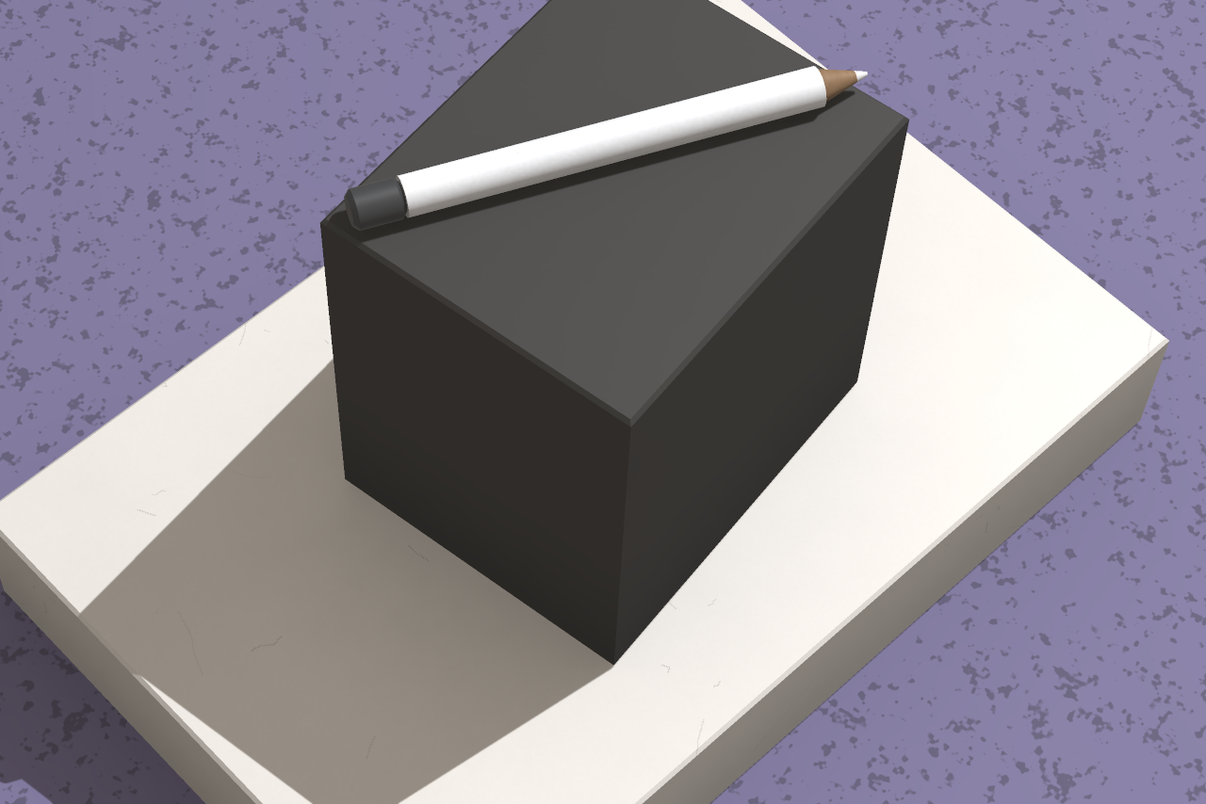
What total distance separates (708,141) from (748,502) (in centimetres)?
9.2

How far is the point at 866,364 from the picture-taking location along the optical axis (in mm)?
584

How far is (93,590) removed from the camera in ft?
1.80

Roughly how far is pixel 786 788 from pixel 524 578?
7.5 cm

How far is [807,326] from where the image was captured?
525 millimetres

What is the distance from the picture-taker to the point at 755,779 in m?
0.57

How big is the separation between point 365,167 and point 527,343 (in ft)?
0.61

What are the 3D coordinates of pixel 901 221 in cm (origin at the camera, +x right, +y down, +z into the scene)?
(6.6, -4.0, 60.5)

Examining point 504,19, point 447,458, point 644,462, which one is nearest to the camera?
point 644,462

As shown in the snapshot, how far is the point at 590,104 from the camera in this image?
19.85 inches

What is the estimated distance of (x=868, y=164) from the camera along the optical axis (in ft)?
1.64

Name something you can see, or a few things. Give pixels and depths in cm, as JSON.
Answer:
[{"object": "pen", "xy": [594, 146], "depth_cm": 49.0}]

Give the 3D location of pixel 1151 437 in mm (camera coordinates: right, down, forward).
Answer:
(124, 8, 617)

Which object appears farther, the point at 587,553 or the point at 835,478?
the point at 835,478

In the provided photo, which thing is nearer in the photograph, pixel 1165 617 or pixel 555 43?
pixel 555 43

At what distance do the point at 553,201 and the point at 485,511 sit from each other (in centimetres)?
7.1

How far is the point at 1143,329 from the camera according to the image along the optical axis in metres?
0.59

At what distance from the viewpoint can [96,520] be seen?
558 mm
